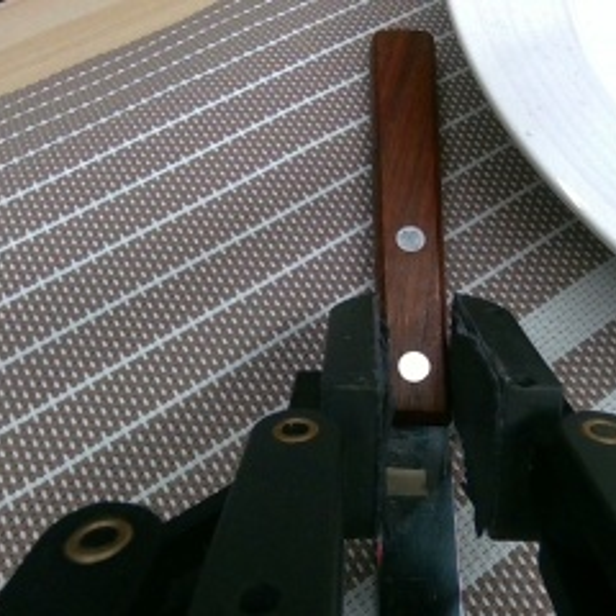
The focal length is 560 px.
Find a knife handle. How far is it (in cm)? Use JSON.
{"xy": [401, 47], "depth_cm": 12.4}
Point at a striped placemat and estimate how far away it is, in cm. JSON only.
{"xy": [101, 234], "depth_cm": 12.4}
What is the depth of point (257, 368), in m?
0.113
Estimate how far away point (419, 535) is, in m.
0.084
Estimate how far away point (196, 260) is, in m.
0.122
